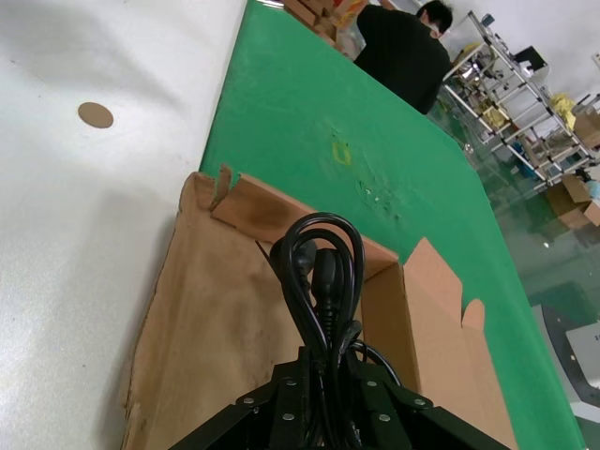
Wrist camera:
(1) Is the box floor @ column 207, row 320 less than 0.46 m away from where the picture was taken?
Solution: yes
(2) What's the distance from my viewpoint to the point at column 68, row 324?
Solution: 0.211 m
(3) Which sits in front relative to the camera, the point at column 471, row 168 or the point at column 555, row 269?
Solution: the point at column 471, row 168
(4) Which is more close to camera, the point at column 159, row 118 or the point at column 555, row 292?
Solution: the point at column 159, row 118
(5) So how far is the box floor @ column 207, row 320 from the point at column 319, row 198?
Solution: 0.206 m
(6) distance from the point at column 471, row 168 to the point at column 555, row 269?
Solution: 3.487 m
(7) Need depth of the point at column 403, row 239 from the camera.
Solution: 0.482 m
(8) Q: distance between the point at column 68, row 324 and the point at column 555, row 292?
Solution: 3.859 m
